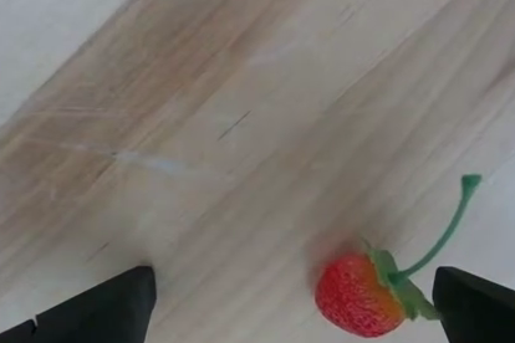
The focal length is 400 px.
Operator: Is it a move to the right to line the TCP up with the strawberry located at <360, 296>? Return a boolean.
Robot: true
